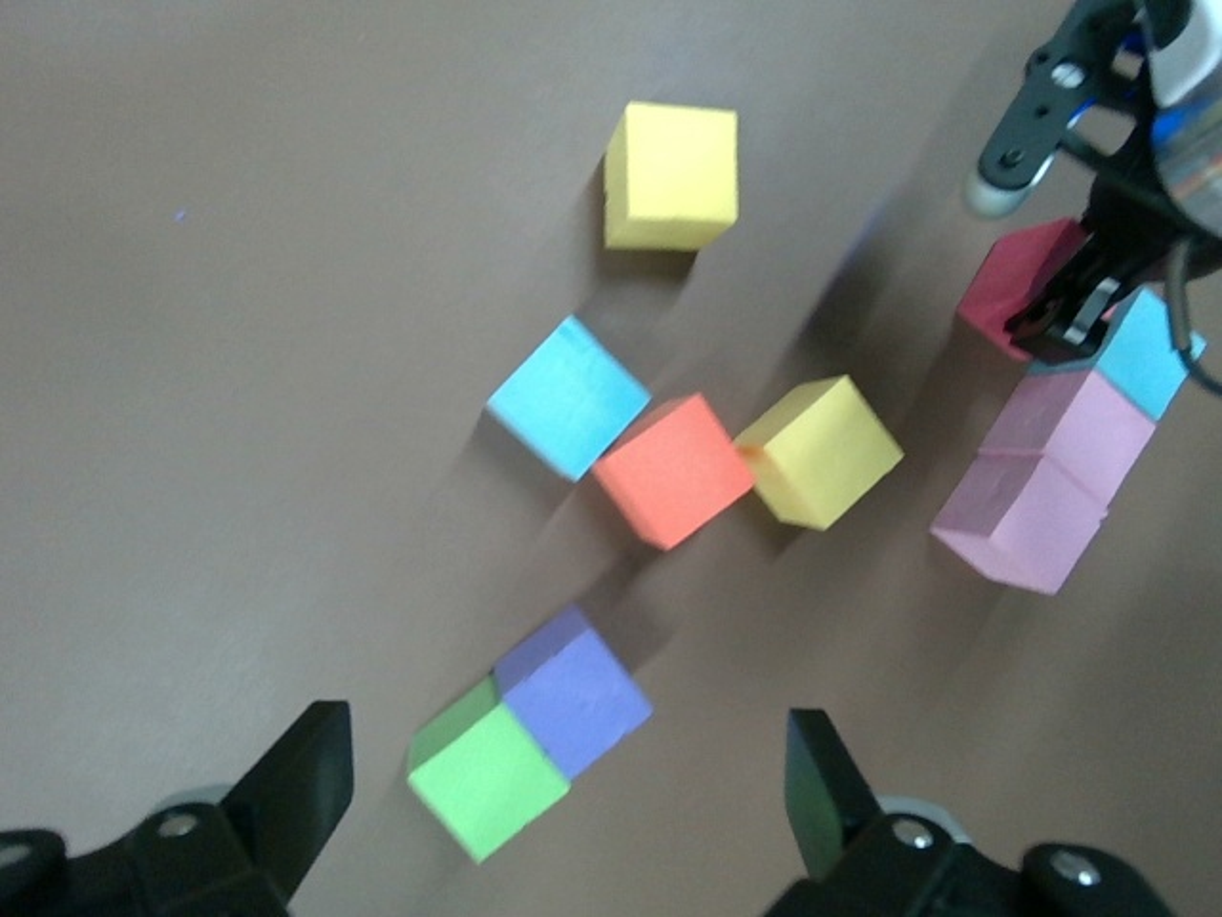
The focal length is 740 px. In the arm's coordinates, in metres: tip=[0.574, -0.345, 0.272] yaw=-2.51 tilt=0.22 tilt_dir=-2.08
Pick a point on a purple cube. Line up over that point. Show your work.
Purple cube: at (569, 692)
Spot straight below the gripper: (508, 574)
Error right in the image ≈ 0.028 m
Error up in the image ≈ -0.055 m
Image right, in the arm's axes = (cos(yaw), sin(yaw)) = (cos(-2.51), sin(-2.51)) = (-0.807, -0.590)
Image up, in the arm's axes = (-sin(yaw), cos(yaw)) = (0.590, -0.807)
Move = error right * image right + error up * image up = 0.028 * (-0.807, -0.590) + (-0.055) * (0.590, -0.807) = (-0.055, 0.028) m
New position = tip + move = (0.574, -0.345) + (-0.055, 0.028) = (0.519, -0.317) m
Distance to move = sqrt((-0.055)^2 + 0.028^2) = 0.062 m
Lined up already (within 0.02 m)? 0.062 >= 0.02, so no
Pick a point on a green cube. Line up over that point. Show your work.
Green cube: at (485, 778)
Spot straight below the gripper: (508, 574)
Error right in the image ≈ -0.016 m
Error up in the image ≈ -0.096 m
Image right, in the arm's axes = (cos(yaw), sin(yaw)) = (cos(-2.51), sin(-2.51)) = (-0.807, -0.590)
Image up, in the arm's axes = (-sin(yaw), cos(yaw)) = (0.590, -0.807)
Move = error right * image right + error up * image up = -0.016 * (-0.807, -0.590) + (-0.096) * (0.590, -0.807) = (-0.044, 0.087) m
New position = tip + move = (0.574, -0.345) + (-0.044, 0.087) = (0.530, -0.258) m
Distance to move = sqrt((-0.044)^2 + 0.087^2) = 0.097 m
Lined up already (within 0.02 m)? 0.097 >= 0.02, so no
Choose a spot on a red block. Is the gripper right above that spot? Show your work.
Red block: at (673, 472)
Spot straight below the gripper: (508, 574)
Error right in the image ≈ 0.085 m
Error up in the image ≈ 0.058 m
Image right, in the arm's axes = (cos(yaw), sin(yaw)) = (cos(-2.51), sin(-2.51)) = (-0.807, -0.590)
Image up, in the arm's axes = (-sin(yaw), cos(yaw)) = (0.590, -0.807)
Move = error right * image right + error up * image up = 0.085 * (-0.807, -0.590) + 0.058 * (0.590, -0.807) = (-0.034, -0.097) m
New position = tip + move = (0.574, -0.345) + (-0.034, -0.097) = (0.540, -0.442) m
Distance to move = sqrt((-0.034)^2 + (-0.097)^2) = 0.103 m
Lined up (within 0.02 m)? 0.103 >= 0.02, so no
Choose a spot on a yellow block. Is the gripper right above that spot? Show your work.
Yellow block: at (673, 153)
Spot straight below the gripper: (508, 574)
Error right in the image ≈ 0.086 m
Error up in the image ≈ 0.226 m
Image right, in the arm's axes = (cos(yaw), sin(yaw)) = (cos(-2.51), sin(-2.51)) = (-0.807, -0.590)
Image up, in the arm's axes = (-sin(yaw), cos(yaw)) = (0.590, -0.807)
Move = error right * image right + error up * image up = 0.086 * (-0.807, -0.590) + 0.226 * (0.590, -0.807) = (0.064, -0.233) m
New position = tip + move = (0.574, -0.345) + (0.064, -0.233) = (0.638, -0.578) m
Distance to move = sqrt(0.064^2 + (-0.233)^2) = 0.242 m
Lined up (within 0.02 m)? 0.242 >= 0.02, so no
